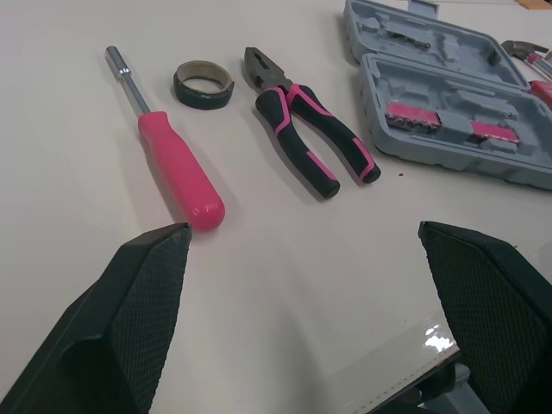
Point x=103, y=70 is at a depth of 22 centimetres.
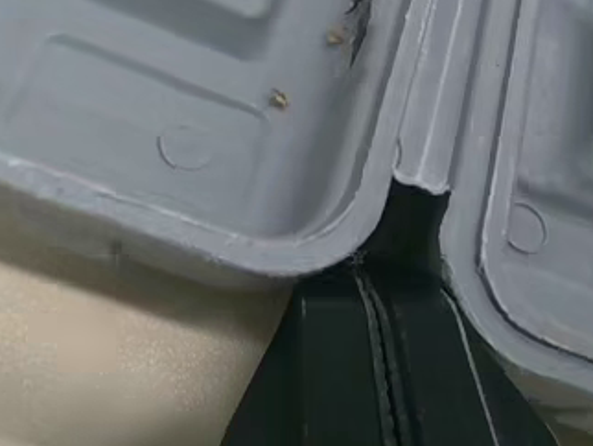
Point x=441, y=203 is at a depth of 9 centimetres.
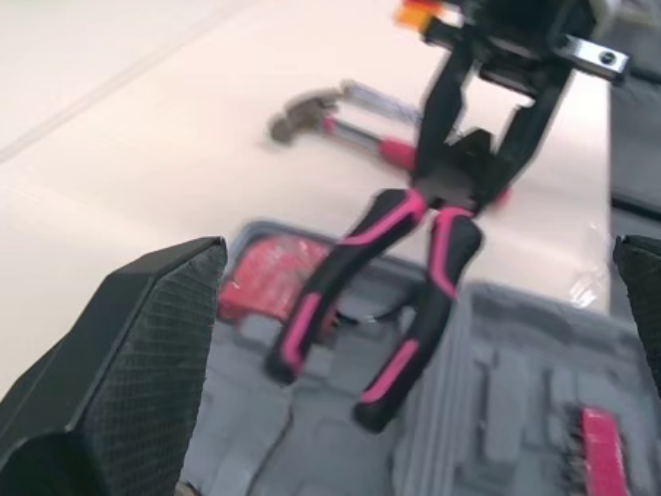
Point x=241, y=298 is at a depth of 29 centimetres.
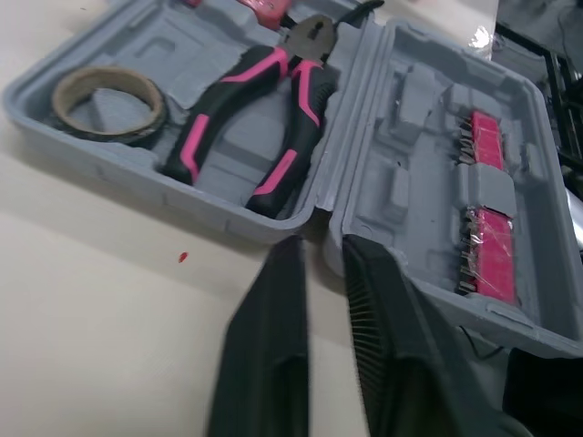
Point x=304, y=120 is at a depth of 16 centimetres.
